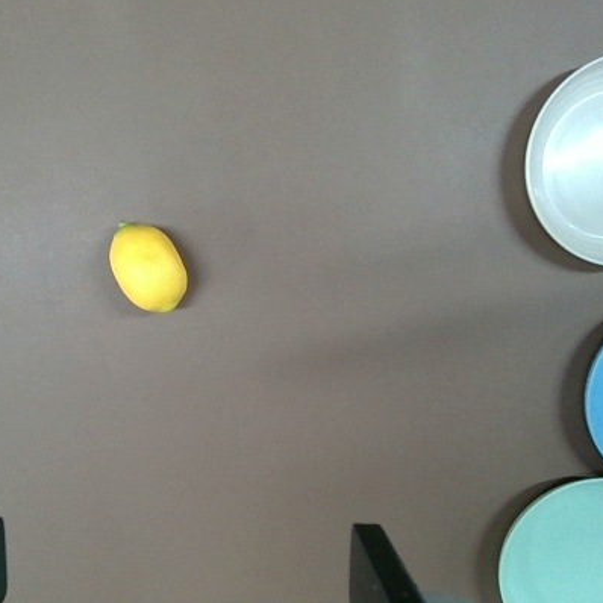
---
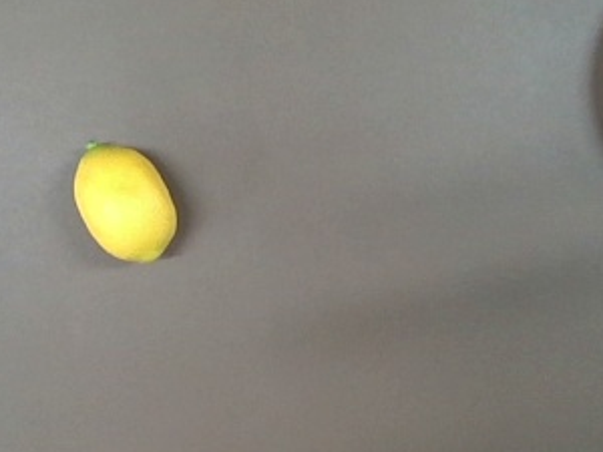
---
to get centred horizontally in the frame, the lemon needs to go right.
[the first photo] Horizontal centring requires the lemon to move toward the right.
